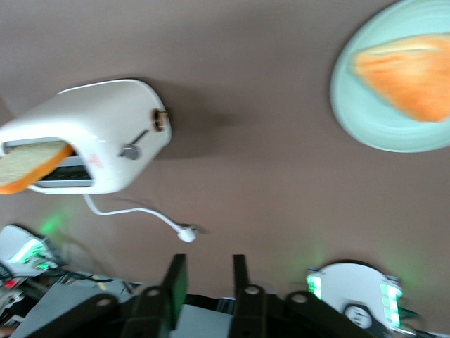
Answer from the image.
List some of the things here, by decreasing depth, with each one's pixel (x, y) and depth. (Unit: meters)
light blue plate: [365, 115]; 0.387 m
white toaster: [114, 129]; 0.362 m
bread slice: [24, 165]; 0.356 m
bread slice: [412, 74]; 0.308 m

